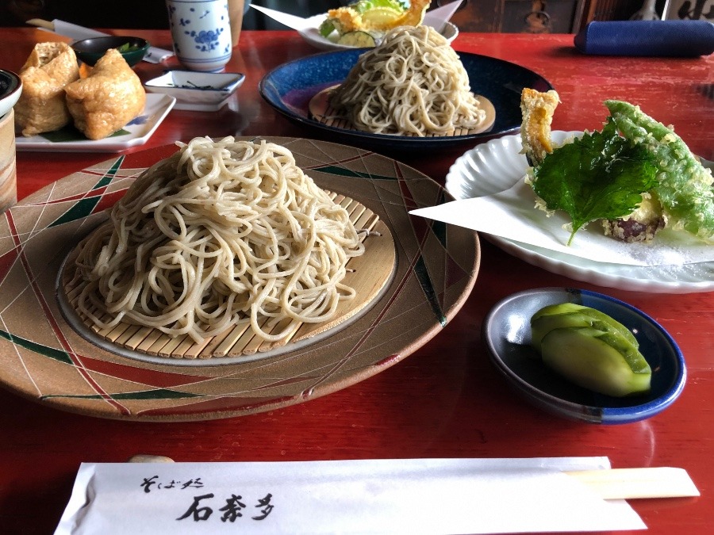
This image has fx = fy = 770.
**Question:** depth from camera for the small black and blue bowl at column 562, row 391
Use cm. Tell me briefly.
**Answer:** Approximately 39.8 centimeters.

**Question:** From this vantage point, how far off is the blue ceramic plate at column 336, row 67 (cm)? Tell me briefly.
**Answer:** Close to 73.4 centimeters.

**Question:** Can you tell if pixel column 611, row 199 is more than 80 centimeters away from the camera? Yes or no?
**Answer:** no

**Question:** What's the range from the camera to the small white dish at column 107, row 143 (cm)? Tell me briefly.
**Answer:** I'd estimate 59.8 centimeters.

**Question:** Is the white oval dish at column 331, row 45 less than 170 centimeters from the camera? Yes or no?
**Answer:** yes

